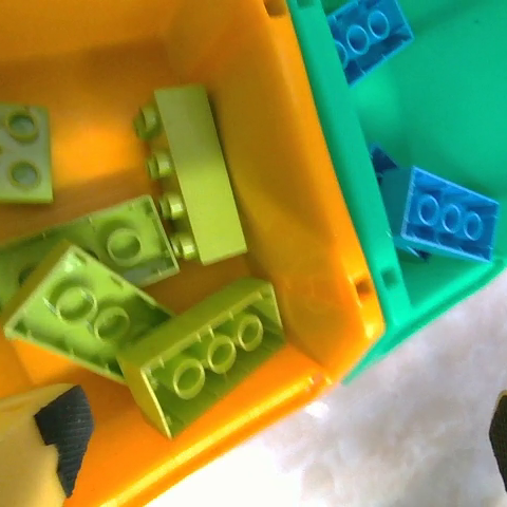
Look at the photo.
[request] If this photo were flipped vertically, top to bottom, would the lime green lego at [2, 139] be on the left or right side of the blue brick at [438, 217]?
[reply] left
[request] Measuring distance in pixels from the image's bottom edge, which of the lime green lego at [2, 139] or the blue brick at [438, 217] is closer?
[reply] the blue brick
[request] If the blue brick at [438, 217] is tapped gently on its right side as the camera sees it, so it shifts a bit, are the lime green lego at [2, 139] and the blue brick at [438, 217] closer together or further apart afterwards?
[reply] closer together
